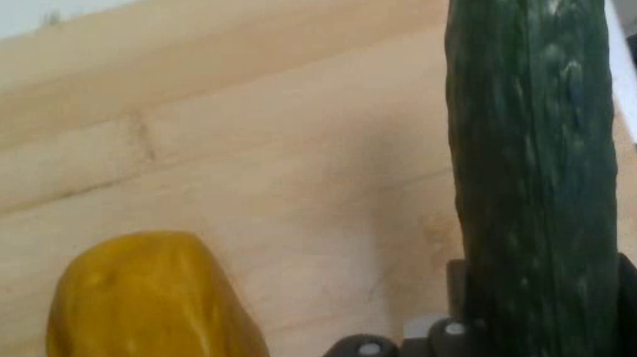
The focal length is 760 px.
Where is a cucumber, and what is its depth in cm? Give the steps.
Pixel: (530, 86)
Opposite edges: (451, 152), (612, 140)
Span in pixels = √((612 - 451)² + (152 - 140)²) = 161 px
Actual span ≈ 3.2 cm
Depth = focal length × actual span / span in pixels = 760 × 3.2 / 161 = 15.1 cm
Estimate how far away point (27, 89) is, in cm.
31.3
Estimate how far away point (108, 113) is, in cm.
31.1
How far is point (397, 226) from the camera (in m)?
0.300
